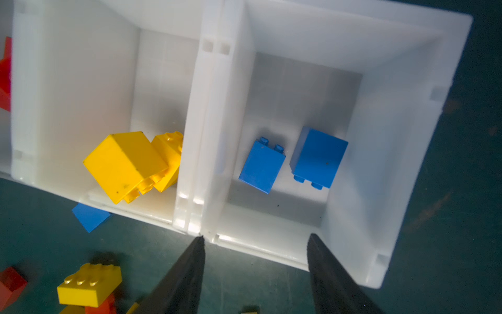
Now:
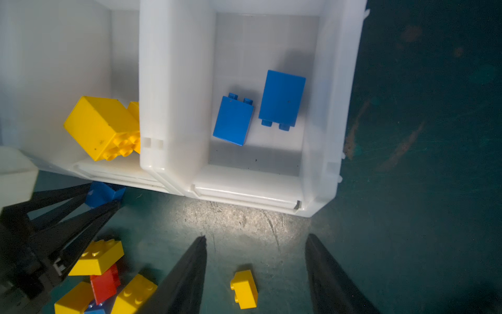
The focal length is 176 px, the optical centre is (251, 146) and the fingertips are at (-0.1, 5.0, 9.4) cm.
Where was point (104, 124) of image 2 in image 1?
[131, 169]
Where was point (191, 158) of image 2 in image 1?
[217, 205]
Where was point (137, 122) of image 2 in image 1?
[165, 163]
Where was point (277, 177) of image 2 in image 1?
[299, 228]
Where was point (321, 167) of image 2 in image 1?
[369, 256]
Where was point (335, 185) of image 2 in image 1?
[382, 276]
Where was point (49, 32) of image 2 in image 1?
[77, 57]
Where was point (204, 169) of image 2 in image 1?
[226, 212]
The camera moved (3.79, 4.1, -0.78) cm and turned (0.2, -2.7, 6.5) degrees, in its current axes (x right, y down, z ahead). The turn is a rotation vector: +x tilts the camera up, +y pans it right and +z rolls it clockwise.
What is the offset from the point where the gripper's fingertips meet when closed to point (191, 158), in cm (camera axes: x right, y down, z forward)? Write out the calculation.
Match in image 1: (217, 205)
Lens distortion: small
With the camera's turn undone = (217, 205) rotated by (-0.2, 2.7, -6.5) degrees = (232, 208)
Parallax in y = 208 - 158 = 50 px
Pixels from centre = 208 - 146 = 62 px
Depth = (focal length * move down - pixels from centre * move ahead) / parallax = (176 * 4.1 - 62 * (-0.78)) / 50 = (721.6 - (-48.36)) / 50 = 769.96 / 50 = 15.4 cm
Right of the camera = (x - centre x) * depth / focal length = (191 - 251) * 15.4 / 176 = -5.2 cm
Down from the camera = (y - centre y) * depth / focal length = (158 - 146) * 15.4 / 176 = 1.1 cm
From the fingertips = (right, down, depth) - fingertips = (-5.2, 1.1, 15.4) - (-0.1, 5.0, 9.4) = (-5.1, -3.9, 6.0) cm
If I closed now, would that point be between the fingertips? no
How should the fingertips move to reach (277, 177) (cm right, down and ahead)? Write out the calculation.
Match in image 1: (299, 228)
Lens distortion: small
With the camera's turn undone = (299, 228) rotated by (-0.2, 2.7, -6.5) degrees = (317, 223)
Parallax in y = 223 - 177 = 46 px
Pixels from centre = 223 - 146 = 77 px
Depth = (focal length * move down - pixels from centre * move ahead) / parallax = (176 * 4.1 - 77 * (-0.78)) / 46 = (721.6 - (-60.06)) / 46 = 781.66 / 46 = 17.0 cm
Right of the camera = (x - centre x) * depth / focal length = (277 - 251) * 17.0 / 176 = 2.5 cm
Down from the camera = (y - centre y) * depth / focal length = (177 - 146) * 17.0 / 176 = 3.0 cm
From the fingertips = (right, down, depth) - fingertips = (2.5, 3.0, 17.0) - (-0.1, 5.0, 9.4) = (2.6, -2.0, 7.6) cm
If I closed now, would that point be between the fingertips? no
